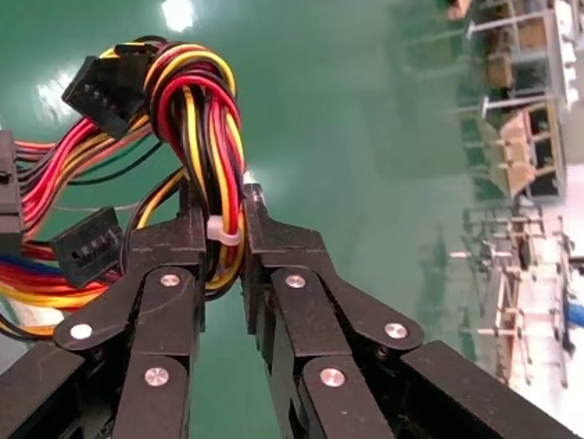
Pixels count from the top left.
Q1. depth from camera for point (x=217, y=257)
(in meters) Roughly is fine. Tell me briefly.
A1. 0.15 metres from the camera.

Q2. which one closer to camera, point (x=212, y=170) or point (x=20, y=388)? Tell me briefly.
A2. That's point (x=20, y=388).

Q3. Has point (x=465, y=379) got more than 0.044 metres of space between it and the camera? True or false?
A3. True

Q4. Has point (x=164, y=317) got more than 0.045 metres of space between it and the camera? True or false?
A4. True

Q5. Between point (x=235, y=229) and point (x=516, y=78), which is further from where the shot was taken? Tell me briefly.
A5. Point (x=516, y=78) is the farther one.

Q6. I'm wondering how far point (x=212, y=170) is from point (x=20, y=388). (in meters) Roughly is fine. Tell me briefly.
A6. Roughly 0.07 metres in a straight line.

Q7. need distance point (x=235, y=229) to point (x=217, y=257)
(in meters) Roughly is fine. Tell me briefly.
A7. ~0.01 metres

